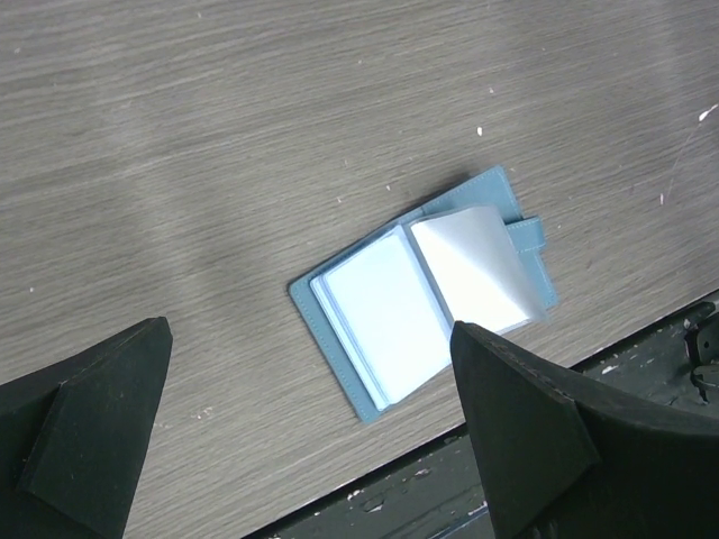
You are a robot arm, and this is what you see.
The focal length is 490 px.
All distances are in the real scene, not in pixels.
distance the point at (126, 445) and the point at (347, 428)
213 millimetres.
the depth at the point at (19, 81)?
223 millimetres.
how far away is the point at (592, 163) from the camera in this shot
383 millimetres.
How far does the camera sit from the point at (126, 445)?
110 millimetres.
What's the camera's distance to the point at (347, 428)?
309 millimetres.
What distance is the point at (658, 72) from the camera at?
407 millimetres.
